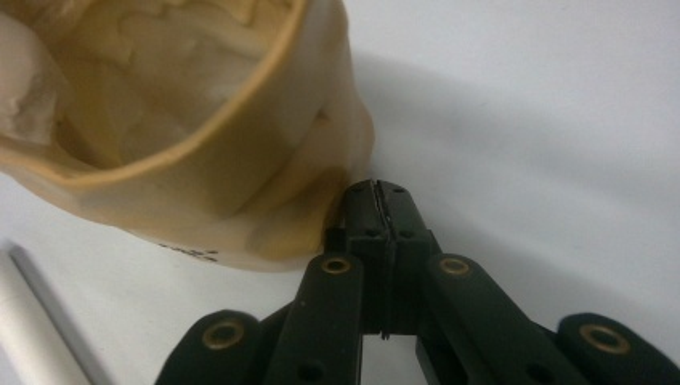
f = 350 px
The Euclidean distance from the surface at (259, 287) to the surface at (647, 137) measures 14.0 cm.
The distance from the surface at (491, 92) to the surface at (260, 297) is 11.1 cm.
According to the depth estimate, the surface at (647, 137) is 11.7 cm from the camera.
